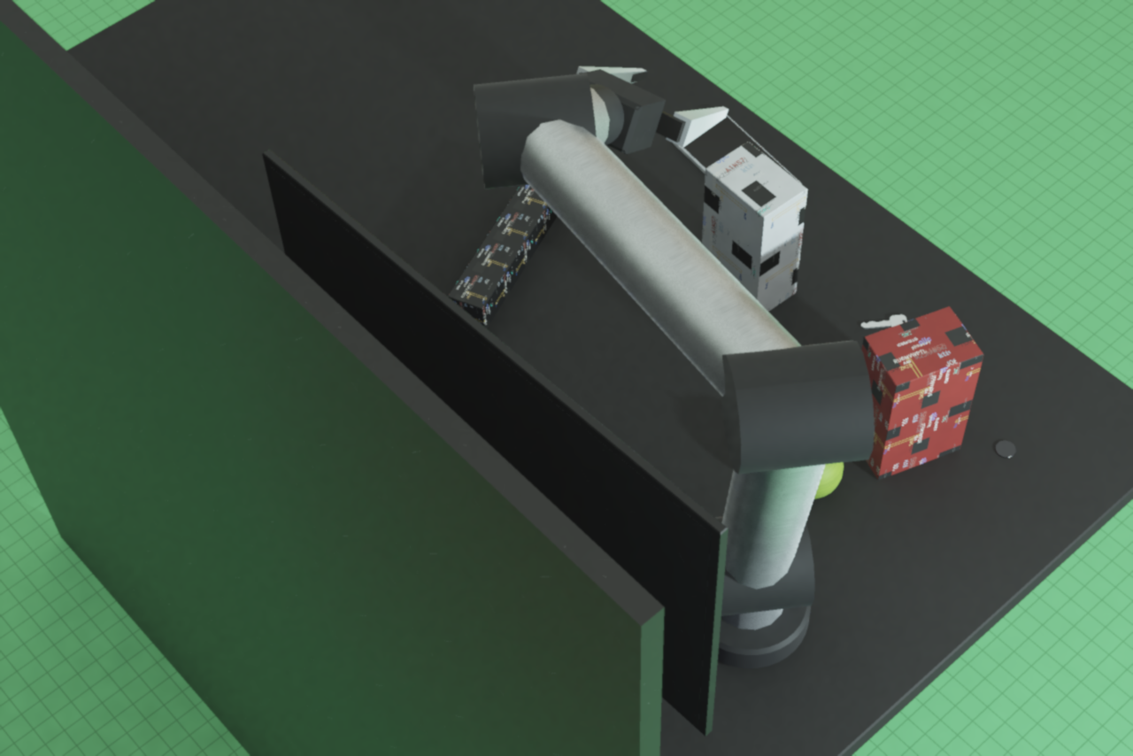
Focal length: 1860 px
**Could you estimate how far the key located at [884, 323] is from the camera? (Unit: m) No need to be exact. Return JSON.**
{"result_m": 2.0}

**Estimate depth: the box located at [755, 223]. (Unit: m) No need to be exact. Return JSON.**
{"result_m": 1.9}

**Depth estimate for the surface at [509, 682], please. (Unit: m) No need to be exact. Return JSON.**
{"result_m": 1.5}

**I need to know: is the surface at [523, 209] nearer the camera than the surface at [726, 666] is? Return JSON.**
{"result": false}

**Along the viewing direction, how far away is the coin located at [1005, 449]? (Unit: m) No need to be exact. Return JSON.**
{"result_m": 1.9}

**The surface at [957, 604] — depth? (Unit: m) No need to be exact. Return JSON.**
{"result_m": 1.8}

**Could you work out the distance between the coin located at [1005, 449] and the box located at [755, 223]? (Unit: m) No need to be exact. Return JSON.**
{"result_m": 0.4}

